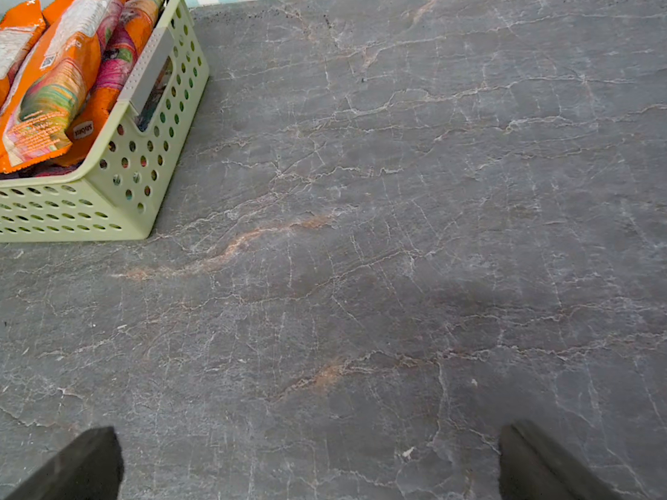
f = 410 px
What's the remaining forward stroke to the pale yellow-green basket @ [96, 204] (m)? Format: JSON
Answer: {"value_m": 0.195}
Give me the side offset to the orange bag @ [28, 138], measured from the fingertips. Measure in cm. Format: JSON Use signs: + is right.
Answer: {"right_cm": -19.3}
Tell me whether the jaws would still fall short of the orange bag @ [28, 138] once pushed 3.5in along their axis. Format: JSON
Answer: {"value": true}
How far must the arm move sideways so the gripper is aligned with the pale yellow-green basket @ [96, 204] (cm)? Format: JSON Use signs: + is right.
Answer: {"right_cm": -14.9}
